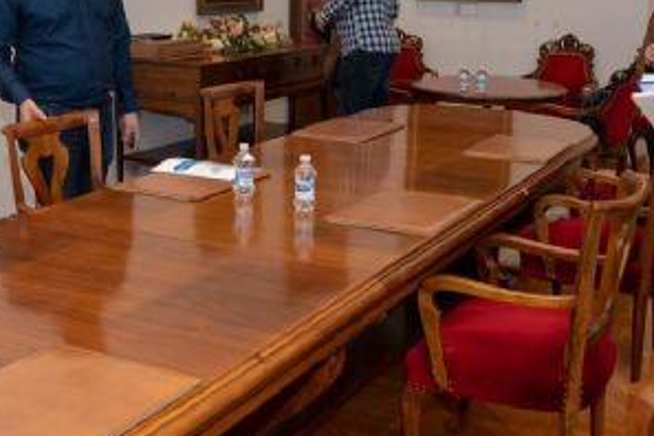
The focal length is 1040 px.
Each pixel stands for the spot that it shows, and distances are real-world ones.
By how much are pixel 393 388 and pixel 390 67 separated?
3.09 m

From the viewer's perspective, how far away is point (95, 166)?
3228mm

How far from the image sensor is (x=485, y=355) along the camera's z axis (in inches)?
101

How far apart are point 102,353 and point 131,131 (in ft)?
8.23

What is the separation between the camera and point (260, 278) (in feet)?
6.95

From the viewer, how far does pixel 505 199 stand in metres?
2.90

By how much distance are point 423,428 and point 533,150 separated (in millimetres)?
1018

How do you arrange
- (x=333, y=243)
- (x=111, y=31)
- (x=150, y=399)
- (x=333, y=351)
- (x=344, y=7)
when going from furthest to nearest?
(x=344, y=7) > (x=111, y=31) > (x=333, y=243) > (x=333, y=351) > (x=150, y=399)

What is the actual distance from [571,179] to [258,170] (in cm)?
119

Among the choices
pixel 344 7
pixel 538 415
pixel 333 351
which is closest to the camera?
pixel 333 351

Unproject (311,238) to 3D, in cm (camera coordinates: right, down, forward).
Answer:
(-4, 5, 241)

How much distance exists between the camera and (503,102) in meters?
5.95

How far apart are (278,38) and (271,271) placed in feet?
15.2

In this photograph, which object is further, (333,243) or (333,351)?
(333,243)

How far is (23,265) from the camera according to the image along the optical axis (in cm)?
218

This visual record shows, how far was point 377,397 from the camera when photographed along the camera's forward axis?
135 inches

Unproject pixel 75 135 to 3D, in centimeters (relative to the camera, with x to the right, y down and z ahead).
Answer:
(-95, -31, 386)

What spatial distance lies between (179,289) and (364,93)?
170 inches

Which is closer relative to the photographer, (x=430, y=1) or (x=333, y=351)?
(x=333, y=351)

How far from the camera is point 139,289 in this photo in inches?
80.0

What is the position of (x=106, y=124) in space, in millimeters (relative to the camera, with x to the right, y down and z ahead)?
(-897, -381, 4168)

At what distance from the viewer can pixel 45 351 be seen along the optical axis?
5.55 feet

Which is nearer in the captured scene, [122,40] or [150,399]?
[150,399]
